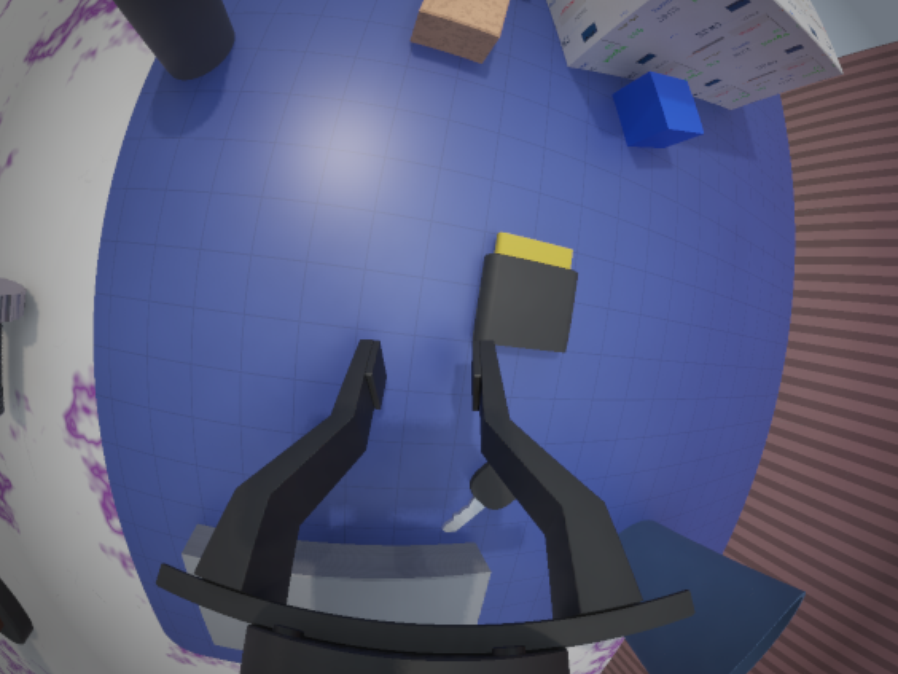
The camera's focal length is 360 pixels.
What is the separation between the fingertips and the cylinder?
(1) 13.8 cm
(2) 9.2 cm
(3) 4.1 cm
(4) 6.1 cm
(1) 13.8 cm
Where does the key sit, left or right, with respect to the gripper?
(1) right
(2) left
(1) right
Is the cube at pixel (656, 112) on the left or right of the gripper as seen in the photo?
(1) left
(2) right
(2) right
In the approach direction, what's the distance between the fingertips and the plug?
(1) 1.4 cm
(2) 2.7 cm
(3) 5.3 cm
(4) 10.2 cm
(2) 2.7 cm
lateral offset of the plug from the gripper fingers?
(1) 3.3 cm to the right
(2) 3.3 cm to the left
(1) 3.3 cm to the right
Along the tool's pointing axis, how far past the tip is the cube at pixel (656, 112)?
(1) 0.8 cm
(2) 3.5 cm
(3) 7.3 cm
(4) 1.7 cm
(3) 7.3 cm
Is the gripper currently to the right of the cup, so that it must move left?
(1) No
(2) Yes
(1) No
